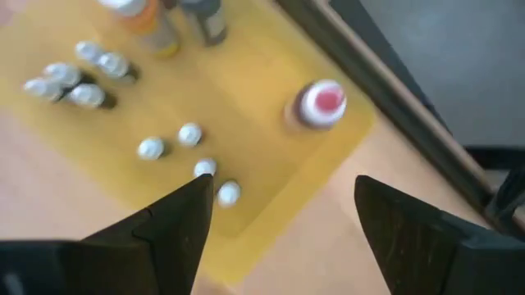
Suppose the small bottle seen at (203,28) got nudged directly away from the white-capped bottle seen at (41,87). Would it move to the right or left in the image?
Right
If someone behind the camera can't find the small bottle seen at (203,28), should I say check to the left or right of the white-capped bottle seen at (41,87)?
Right
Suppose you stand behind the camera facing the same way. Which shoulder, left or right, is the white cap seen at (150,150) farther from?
Right
